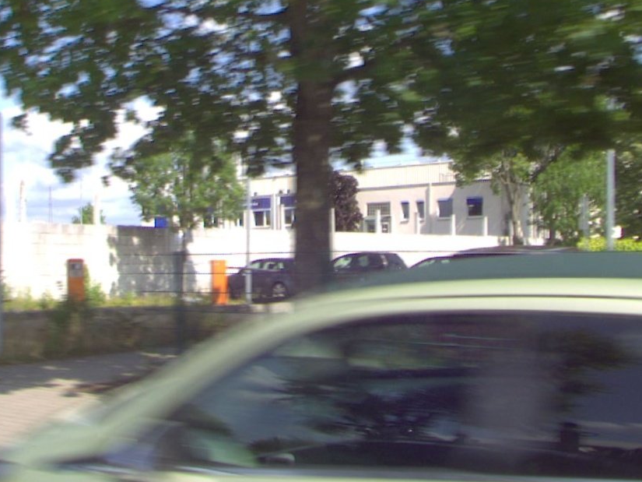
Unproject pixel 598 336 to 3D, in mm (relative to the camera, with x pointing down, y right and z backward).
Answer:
(217, 645, -1858)

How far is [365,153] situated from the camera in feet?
35.7

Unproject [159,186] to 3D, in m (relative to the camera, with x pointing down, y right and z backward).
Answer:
(-1.59, -4.92, -22.92)

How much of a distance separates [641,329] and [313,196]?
22.4ft

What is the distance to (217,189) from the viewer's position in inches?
907

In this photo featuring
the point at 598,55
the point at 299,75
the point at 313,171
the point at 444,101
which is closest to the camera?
the point at 598,55

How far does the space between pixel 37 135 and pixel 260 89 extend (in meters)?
3.39

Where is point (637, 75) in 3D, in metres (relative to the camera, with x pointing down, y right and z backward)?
(-1.41, 2.78, -7.09)

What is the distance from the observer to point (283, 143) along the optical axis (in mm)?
13185

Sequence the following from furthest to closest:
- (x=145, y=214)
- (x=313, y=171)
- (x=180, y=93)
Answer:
(x=145, y=214) > (x=180, y=93) > (x=313, y=171)

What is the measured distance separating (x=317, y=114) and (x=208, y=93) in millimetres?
3577

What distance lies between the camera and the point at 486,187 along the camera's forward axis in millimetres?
49782

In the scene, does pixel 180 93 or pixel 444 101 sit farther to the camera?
pixel 180 93

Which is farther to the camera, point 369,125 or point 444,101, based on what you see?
point 369,125

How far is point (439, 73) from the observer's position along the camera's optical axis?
24.1ft

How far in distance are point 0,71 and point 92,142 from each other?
197cm

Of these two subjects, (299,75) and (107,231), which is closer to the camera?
(299,75)

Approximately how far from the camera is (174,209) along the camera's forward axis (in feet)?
75.3

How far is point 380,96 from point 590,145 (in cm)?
248

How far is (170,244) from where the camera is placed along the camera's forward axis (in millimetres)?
26373

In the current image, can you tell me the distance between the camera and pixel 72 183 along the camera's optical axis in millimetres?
9786

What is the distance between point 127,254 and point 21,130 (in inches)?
658

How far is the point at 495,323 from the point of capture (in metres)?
1.93
